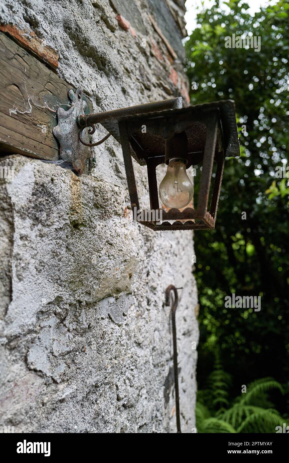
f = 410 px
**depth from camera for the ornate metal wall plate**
73.4 cm.

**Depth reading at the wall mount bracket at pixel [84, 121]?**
74.6 cm.

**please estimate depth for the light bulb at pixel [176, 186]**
67.6 cm.

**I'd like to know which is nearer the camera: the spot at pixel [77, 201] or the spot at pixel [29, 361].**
The spot at pixel [29, 361].

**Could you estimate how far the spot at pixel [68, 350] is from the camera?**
69.7 cm.

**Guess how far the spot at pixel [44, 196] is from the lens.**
65.5 cm.

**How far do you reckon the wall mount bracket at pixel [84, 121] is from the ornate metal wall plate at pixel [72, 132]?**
3.3 cm.

